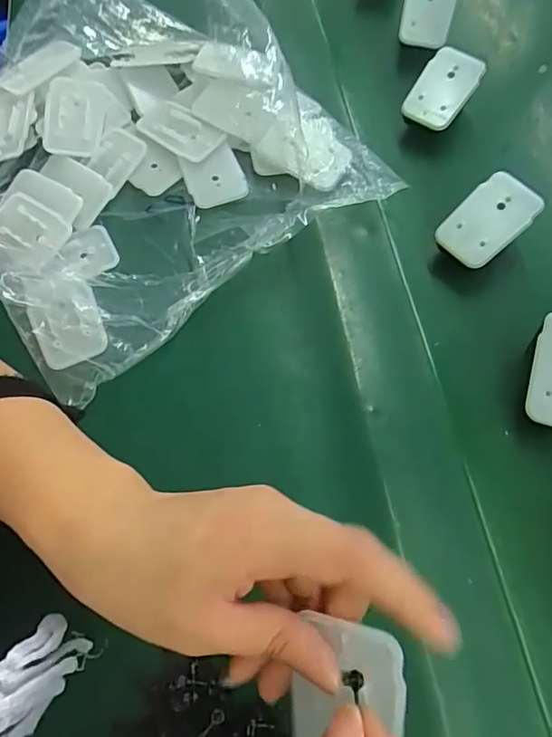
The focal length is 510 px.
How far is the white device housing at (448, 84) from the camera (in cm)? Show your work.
Edge pixels: (466, 53), (421, 124)
True span ≈ 6.6 cm
Apparent span = √((466 − 421)² + (124 − 53)²) = 84 px
Depth = focal length × true span / apparent span = 510 × 6.6 / 84 = 40.1 cm
